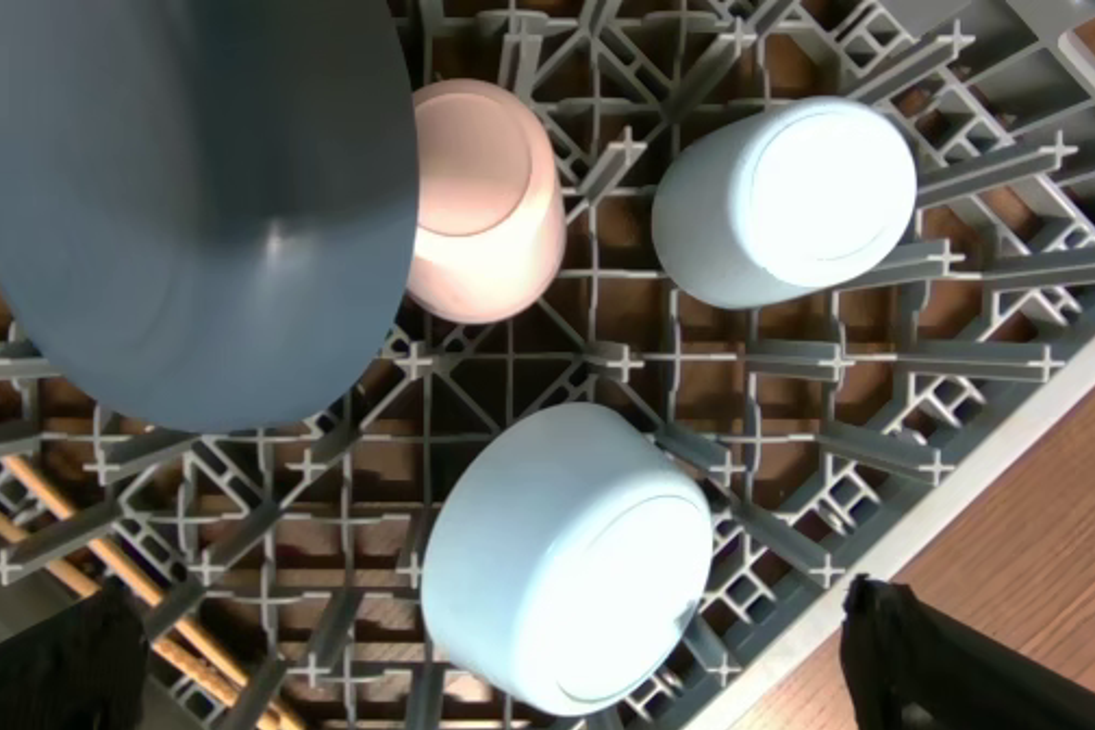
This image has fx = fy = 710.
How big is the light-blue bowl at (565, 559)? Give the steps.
Real size ≈ 10.2 cm
Edges: (494, 684), (643, 437)
Apparent size = √((643 − 494)² + (684 − 437)²) = 288 px
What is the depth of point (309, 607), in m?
0.348
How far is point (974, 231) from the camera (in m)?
0.330
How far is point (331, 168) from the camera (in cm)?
19.1
